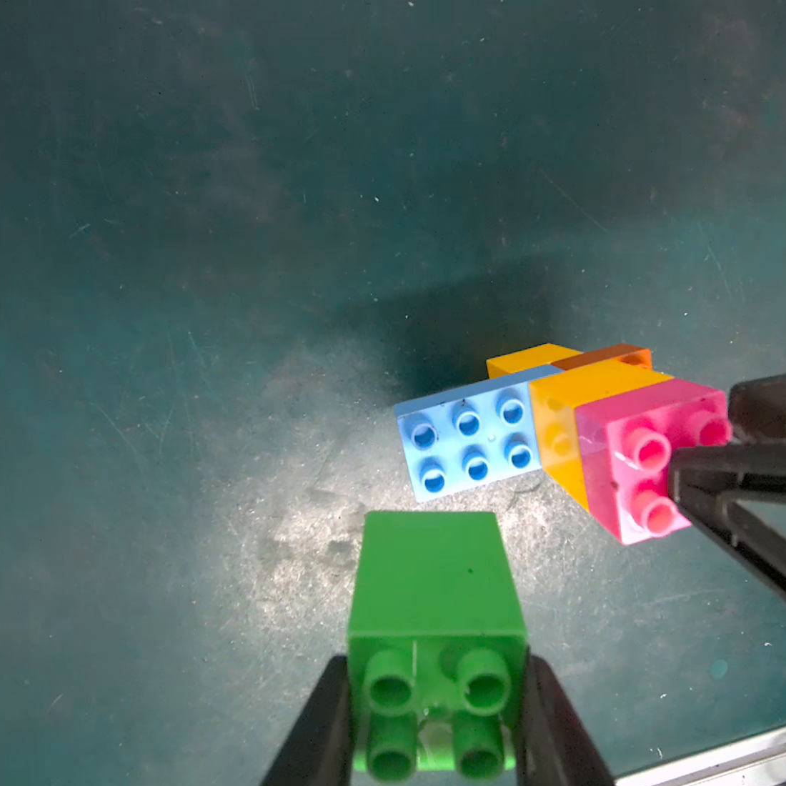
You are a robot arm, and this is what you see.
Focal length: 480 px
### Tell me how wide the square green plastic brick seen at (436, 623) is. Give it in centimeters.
3.1 cm

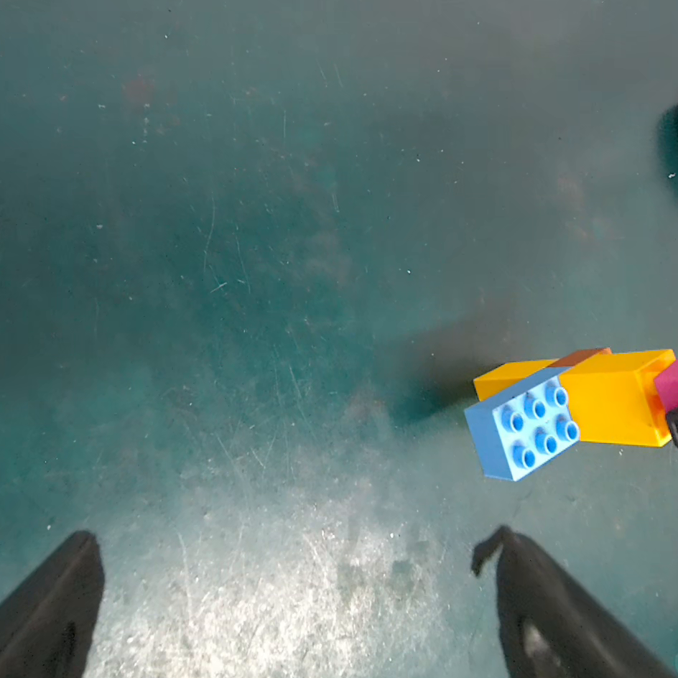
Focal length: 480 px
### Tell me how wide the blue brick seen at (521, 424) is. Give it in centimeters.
4.8 cm

